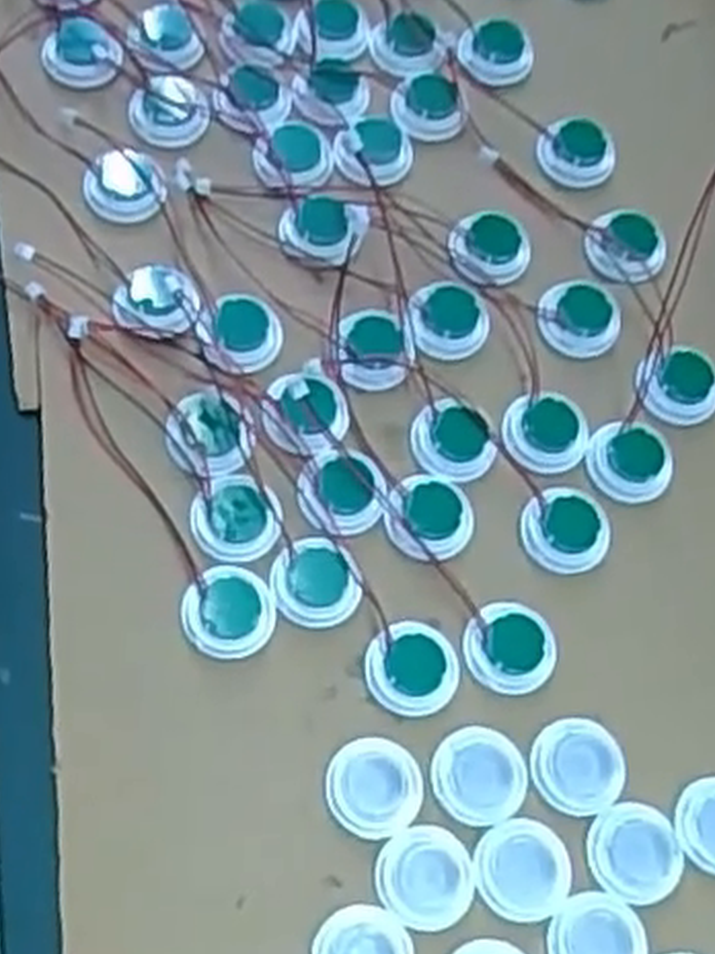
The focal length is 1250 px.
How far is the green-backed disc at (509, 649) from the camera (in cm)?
31.0
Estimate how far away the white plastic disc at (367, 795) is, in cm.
29.6
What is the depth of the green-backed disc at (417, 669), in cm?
30.6
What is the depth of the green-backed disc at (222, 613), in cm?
30.8
